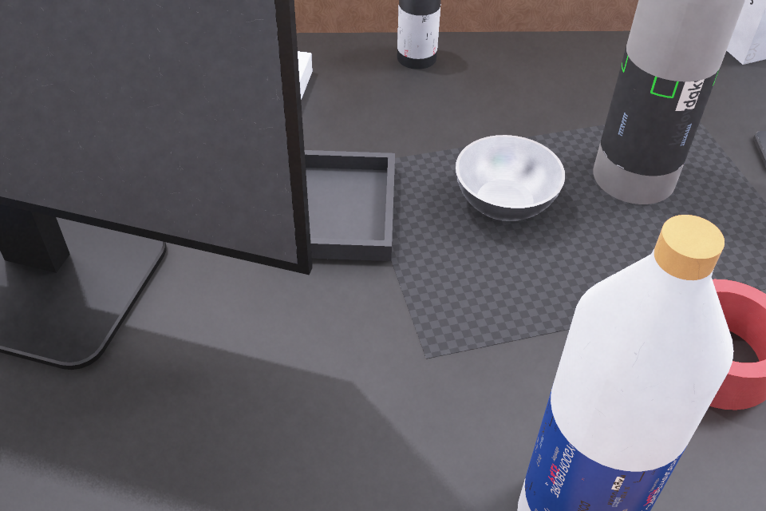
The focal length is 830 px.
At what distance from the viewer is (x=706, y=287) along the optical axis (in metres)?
0.422

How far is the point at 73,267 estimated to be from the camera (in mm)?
789

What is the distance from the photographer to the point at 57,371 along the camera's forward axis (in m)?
0.722

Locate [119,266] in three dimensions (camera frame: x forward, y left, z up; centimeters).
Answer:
(79.1, 25.0, -1.0)

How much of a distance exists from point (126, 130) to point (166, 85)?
0.208 ft

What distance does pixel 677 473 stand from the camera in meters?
0.666

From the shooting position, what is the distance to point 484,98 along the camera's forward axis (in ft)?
3.258

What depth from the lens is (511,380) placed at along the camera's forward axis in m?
0.723

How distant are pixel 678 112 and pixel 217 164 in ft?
1.454

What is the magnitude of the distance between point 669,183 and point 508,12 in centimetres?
49.7

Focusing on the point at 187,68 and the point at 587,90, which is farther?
the point at 587,90

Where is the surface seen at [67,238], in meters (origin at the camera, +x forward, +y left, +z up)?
(0.814, 0.308, 0.017)

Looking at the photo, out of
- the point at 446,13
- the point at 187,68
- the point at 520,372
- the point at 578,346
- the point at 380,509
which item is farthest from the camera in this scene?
the point at 446,13

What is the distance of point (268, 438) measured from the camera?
0.681m

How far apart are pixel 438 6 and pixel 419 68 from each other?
8.1cm

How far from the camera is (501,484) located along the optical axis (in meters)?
0.657

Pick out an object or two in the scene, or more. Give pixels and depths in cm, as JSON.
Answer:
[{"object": "bottle", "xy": [633, 378], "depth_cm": 43.9}, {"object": "tray", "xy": [350, 204], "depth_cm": 86.2}]

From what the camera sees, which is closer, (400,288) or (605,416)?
(605,416)
